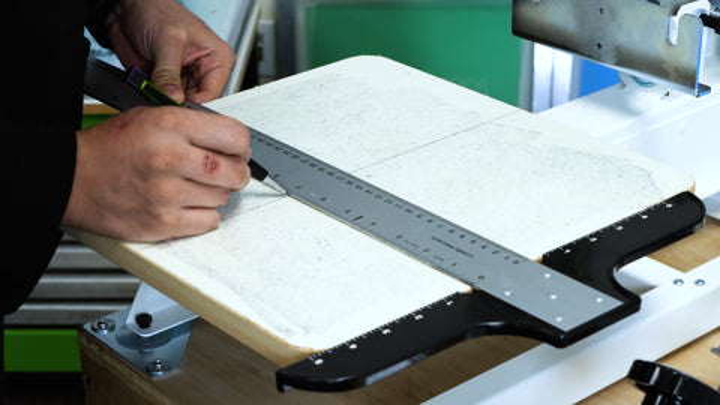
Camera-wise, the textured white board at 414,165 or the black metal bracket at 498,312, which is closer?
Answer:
black metal bracket
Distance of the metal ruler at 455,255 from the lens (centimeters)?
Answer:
121.4
